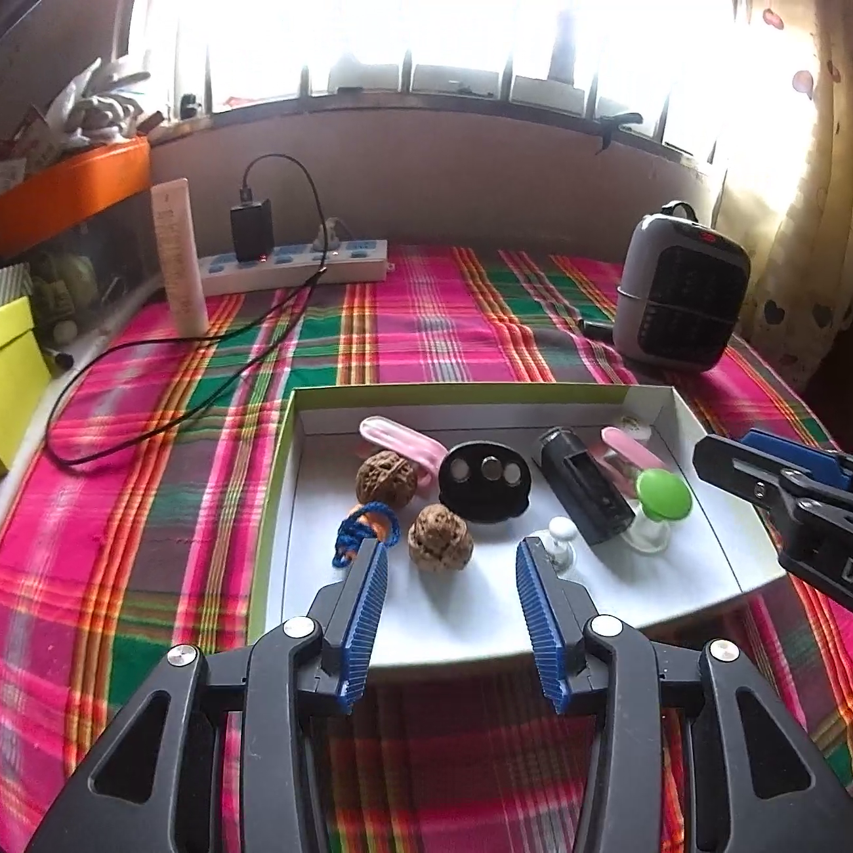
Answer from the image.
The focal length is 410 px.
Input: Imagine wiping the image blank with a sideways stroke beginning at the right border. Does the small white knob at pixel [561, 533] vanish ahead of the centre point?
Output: yes
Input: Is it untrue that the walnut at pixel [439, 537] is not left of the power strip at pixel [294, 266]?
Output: no
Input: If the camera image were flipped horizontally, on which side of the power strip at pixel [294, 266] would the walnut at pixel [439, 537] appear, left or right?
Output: left
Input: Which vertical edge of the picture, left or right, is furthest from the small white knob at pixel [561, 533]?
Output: left
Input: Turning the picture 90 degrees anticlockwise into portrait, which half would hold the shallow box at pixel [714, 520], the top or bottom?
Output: top
